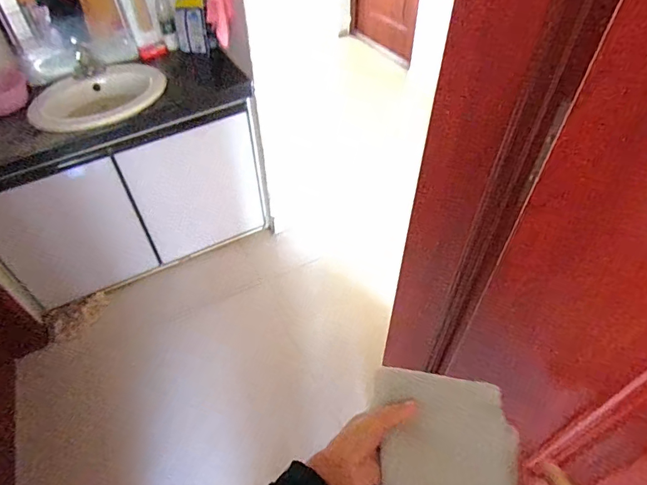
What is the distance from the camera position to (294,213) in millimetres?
2018

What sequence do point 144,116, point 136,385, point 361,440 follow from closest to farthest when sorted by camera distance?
point 361,440 → point 144,116 → point 136,385

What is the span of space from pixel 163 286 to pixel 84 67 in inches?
38.82

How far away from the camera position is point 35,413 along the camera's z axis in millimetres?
1654

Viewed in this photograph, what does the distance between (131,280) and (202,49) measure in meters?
1.05

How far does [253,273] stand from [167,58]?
104.9cm

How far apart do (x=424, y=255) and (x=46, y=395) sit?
1763 millimetres

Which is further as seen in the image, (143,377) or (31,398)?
(143,377)

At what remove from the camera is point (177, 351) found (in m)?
2.00

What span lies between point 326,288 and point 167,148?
102.4 centimetres

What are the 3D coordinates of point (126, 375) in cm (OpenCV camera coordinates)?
(-92.7, 62.8, 188.4)

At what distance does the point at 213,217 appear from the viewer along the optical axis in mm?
1917

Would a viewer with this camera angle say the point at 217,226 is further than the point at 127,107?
Yes

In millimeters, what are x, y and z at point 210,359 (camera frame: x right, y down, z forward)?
(-571, 585, 2051)

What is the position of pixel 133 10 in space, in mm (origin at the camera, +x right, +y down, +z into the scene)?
(-703, -863, 1483)

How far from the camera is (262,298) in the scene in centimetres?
210.6

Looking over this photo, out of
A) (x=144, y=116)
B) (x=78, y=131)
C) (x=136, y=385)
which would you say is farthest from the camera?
(x=136, y=385)

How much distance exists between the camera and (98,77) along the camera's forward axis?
1.49 meters

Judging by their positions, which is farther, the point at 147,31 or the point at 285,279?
the point at 285,279

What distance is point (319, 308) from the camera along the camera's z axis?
2145 mm

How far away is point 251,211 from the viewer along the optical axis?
6.429 feet

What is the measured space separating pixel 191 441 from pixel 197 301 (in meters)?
0.66

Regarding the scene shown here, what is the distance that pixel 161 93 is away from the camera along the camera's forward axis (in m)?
1.50
